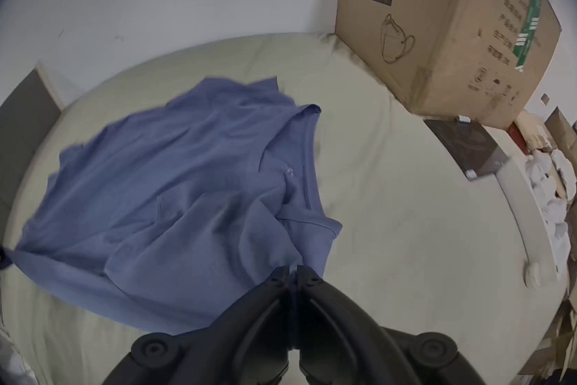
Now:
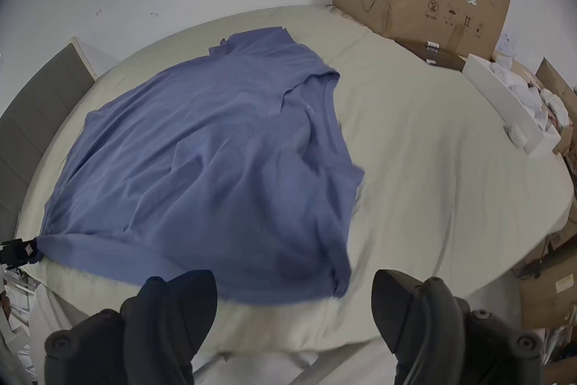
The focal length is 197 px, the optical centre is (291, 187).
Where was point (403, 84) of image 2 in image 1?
[441, 255]
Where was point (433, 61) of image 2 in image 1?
[472, 168]
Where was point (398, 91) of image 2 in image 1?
[433, 276]
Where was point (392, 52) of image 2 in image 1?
[428, 158]
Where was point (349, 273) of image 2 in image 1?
out of view
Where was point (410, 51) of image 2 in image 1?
[446, 146]
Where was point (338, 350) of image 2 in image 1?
out of view
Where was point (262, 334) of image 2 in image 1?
out of view
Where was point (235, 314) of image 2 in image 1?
out of view
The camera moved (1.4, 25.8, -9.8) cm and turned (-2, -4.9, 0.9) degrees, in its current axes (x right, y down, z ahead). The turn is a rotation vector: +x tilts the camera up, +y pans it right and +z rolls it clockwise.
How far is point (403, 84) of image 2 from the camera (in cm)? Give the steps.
Match in image 1: (441, 255)
Lens distortion: too large to triangulate
Depth by eye ≈ 27.9 cm
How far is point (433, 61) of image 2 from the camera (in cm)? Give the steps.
Match in image 1: (472, 168)
Lens distortion: too large to triangulate
Depth by eye ≈ 33.3 cm
